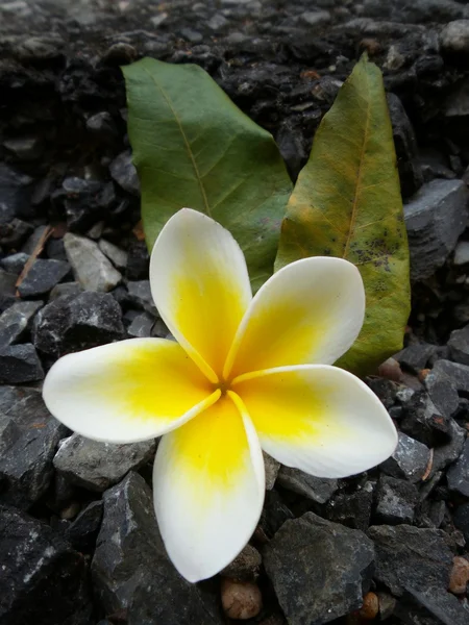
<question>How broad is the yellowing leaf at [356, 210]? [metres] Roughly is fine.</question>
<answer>Roughly 0.03 m.</answer>
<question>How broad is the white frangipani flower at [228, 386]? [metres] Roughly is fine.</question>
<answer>Roughly 0.06 m.</answer>
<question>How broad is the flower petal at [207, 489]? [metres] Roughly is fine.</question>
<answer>Roughly 0.02 m.</answer>
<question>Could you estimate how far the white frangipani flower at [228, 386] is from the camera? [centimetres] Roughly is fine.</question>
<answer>Estimated at 18 cm.</answer>
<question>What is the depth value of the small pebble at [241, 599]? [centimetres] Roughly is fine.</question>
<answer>It's roughly 18 cm from the lens.</answer>
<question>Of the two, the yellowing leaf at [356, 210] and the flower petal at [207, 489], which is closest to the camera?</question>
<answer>The flower petal is closer.</answer>
